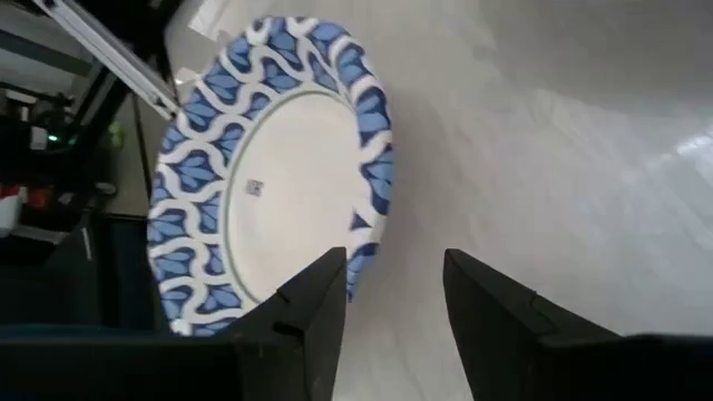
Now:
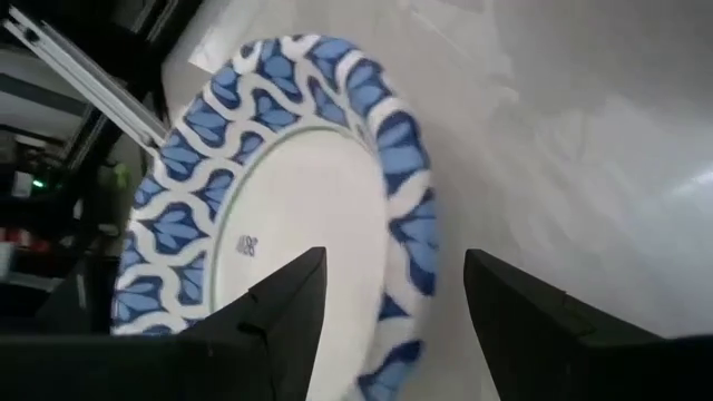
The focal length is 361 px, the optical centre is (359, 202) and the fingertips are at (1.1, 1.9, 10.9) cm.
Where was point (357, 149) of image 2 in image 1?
[344, 111]
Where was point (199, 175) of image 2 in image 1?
[216, 127]
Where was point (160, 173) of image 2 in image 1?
[184, 124]
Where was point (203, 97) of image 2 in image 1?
[219, 61]
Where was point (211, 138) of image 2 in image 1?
[226, 97]
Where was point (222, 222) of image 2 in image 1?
[233, 168]
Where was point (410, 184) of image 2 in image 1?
[376, 139]
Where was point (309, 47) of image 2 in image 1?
[309, 28]
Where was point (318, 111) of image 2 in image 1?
[315, 79]
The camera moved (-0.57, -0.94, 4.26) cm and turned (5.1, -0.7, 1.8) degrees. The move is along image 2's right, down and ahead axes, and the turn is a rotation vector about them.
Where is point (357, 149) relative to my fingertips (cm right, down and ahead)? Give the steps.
Match in image 1: (344, 111)
Lens distortion: small
Corrected for the turn = (344, 111) rotated by (-5.1, 0.7, -1.8) degrees = (346, 145)
Shift in x = 346 - 357 = -11 px
Pixels from centre = 346 - 359 = -13 px
Depth = (focal length * move right - pixels from centre * move ahead) / shift = (361 * (-0.57) - (-13) * 4.26) / (-11) = (-205.77 - (-55.38)) / (-11) = -150.39 / (-11) = 13.7 cm
Right of the camera = (x - centre x) * depth / focal length = (357 - 359) * 13.7 / 361 = -0.1 cm
Down from the camera = (y - centre y) * depth / focal length = (149 - 202) * 13.7 / 361 = -2.0 cm
Offset = (right, down, depth) - fingertips = (-0.1, -2.0, 13.7) - (1.1, 1.9, 10.9) = (-1.2, -3.9, 2.8) cm
If I closed now, would that point be between the fingertips? no
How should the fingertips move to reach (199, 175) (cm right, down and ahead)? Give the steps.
Match in image 1: (216, 127)
Lens distortion: small
Corrected for the turn = (216, 127) rotated by (-5.1, 0.7, -1.8) degrees = (221, 165)
Shift in x = 221 - 199 = 22 px
Pixels from centre = 221 - 359 = -138 px
Depth = (focal length * move right - pixels from centre * move ahead) / shift = (361 * (-0.57) - (-138) * 4.26) / 22 = (-205.77 - (-587.88)) / 22 = 382.11 / 22 = 17.4 cm
Right of the camera = (x - centre x) * depth / focal length = (199 - 359) * 17.4 / 361 = -7.7 cm
Down from the camera = (y - centre y) * depth / focal length = (175 - 202) * 17.4 / 361 = -1.3 cm
Offset = (right, down, depth) - fingertips = (-7.7, -1.3, 17.4) - (1.1, 1.9, 10.9) = (-8.8, -3.2, 6.5) cm
If I closed now, would that point be between the fingertips? no
